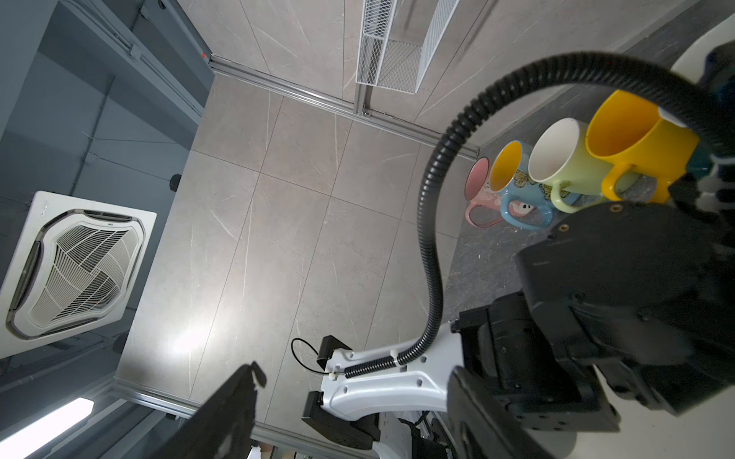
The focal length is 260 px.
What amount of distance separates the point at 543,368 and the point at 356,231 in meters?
0.712

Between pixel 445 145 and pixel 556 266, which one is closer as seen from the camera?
pixel 445 145

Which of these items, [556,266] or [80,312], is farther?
[80,312]

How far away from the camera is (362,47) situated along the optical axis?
1.710 feet

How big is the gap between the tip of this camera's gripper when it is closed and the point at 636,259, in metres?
0.138

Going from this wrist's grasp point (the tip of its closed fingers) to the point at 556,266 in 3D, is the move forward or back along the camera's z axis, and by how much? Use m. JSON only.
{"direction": "forward", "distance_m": 0.045}

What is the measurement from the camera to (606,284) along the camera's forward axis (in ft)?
0.393

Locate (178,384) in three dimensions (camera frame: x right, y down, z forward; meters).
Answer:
(-0.547, 0.461, 0.821)

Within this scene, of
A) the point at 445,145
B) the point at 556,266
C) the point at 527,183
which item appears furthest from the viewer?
the point at 527,183

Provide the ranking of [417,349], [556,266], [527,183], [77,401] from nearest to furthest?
[556,266], [417,349], [527,183], [77,401]

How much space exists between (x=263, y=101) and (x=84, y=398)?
949mm

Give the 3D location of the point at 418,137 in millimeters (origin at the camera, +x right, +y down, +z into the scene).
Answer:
(234, -299, 892)

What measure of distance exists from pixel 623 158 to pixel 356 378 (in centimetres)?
36.2

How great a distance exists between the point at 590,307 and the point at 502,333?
0.311ft

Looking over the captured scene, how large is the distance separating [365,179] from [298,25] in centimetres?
44.0

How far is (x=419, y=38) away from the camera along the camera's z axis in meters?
0.547

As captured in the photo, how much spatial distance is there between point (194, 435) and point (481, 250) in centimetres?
69.8

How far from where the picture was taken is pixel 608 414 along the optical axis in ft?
0.531

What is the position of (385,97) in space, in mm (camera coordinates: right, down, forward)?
(106, -381, 789)

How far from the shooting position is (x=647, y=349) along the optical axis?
0.125m

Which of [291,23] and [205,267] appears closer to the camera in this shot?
[291,23]

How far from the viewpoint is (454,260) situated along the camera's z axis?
788 mm

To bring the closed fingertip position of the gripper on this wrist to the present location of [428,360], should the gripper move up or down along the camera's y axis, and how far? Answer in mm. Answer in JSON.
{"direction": "down", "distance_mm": 66}

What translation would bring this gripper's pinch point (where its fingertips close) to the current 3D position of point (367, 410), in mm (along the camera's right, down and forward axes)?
(20, 144, 201)

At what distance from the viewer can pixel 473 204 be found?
1.732ft

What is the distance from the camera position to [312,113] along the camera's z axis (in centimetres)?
89.7

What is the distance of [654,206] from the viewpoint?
0.400 ft
